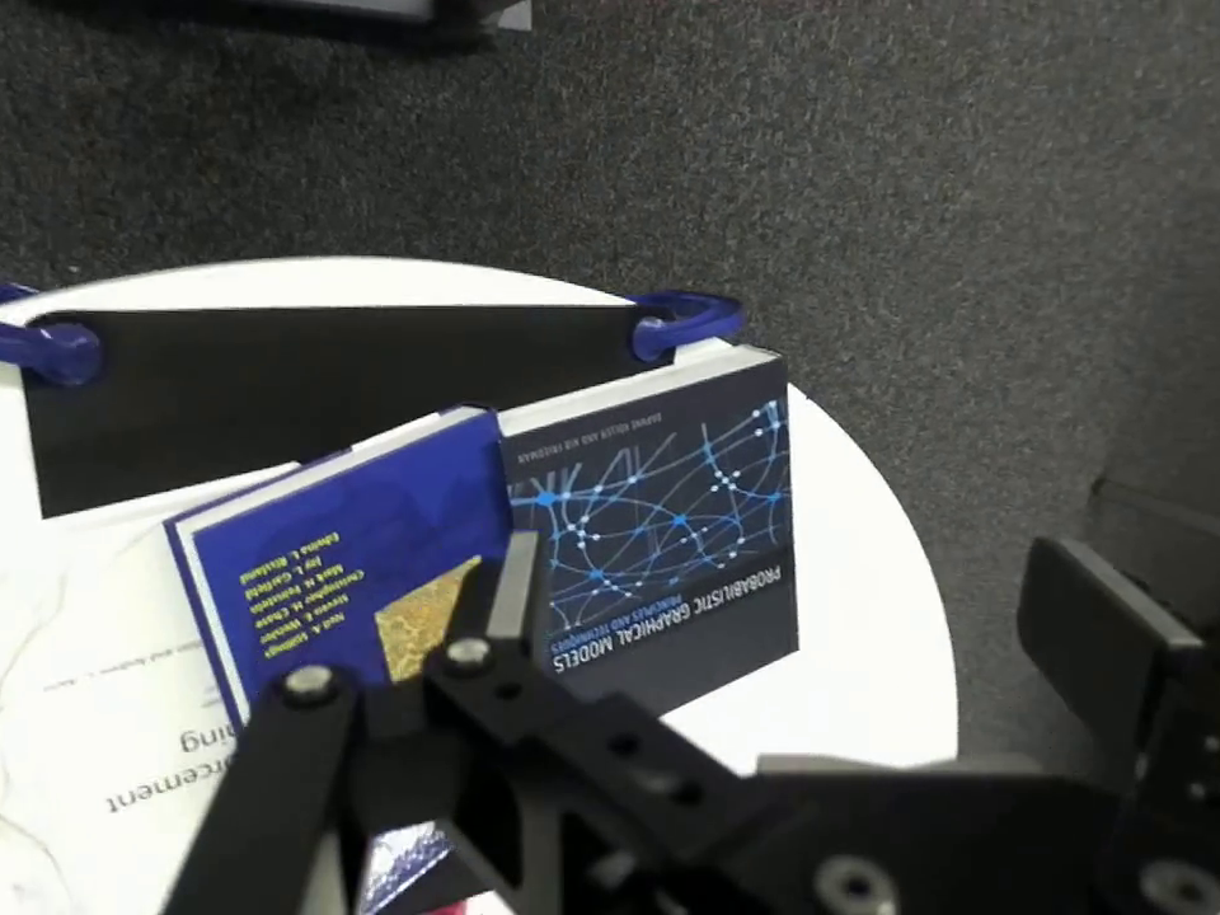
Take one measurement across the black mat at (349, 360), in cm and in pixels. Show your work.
Actual span ≈ 35.2 cm
Edge pixels: (28, 419), (653, 306)
Apparent span = √((653 - 28)² + (419 - 306)²) = 635 px
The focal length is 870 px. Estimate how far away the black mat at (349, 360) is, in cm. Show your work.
Distance from the camera = focal length · actual span / apparent span = 870 · 35.2 / 635 = 48.2 cm
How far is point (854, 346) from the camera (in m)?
1.656
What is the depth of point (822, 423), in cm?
67.8
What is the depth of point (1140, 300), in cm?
205.2
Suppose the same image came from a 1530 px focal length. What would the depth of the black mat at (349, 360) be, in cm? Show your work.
Distance from the camera = focal length · actual span / apparent span = 1530 · 35.2 / 635 = 84.8 cm
